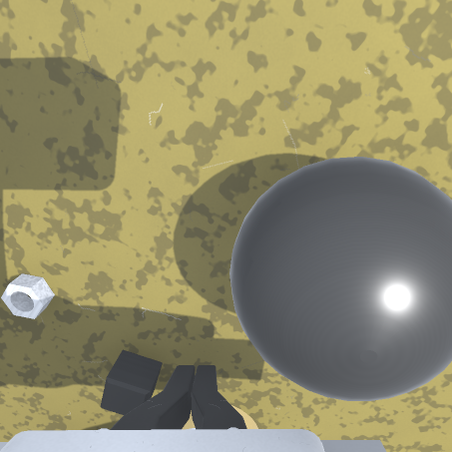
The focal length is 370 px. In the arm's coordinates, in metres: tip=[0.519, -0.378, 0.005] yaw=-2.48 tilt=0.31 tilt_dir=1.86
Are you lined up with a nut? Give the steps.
Nut: pixel (23, 300)
Where the gripper would land: (203, 356)
Offset right in the image: about -0.078 m
Offset up in the image: about 0.027 m
Image right, in the arm's axes = (cos(yaw), sin(yaw)) = (cos(-2.48), sin(-2.48)) = (-0.789, -0.614)
Image up, in the arm's axes = (-sin(yaw), cos(yaw)) = (0.614, -0.789)
Move = offset right * image right + offset up * image up = -0.078 * (-0.789, -0.614) + 0.027 * (0.614, -0.789) = (0.078, 0.027) m
Target = tip + move = (0.519, -0.378) + (0.078, 0.027) = (0.597, -0.351) m
Distance to move = sqrt(0.078^2 + 0.027^2) = 0.083 m
Lined up (within 0.02 m)? 0.083 >= 0.02, so no
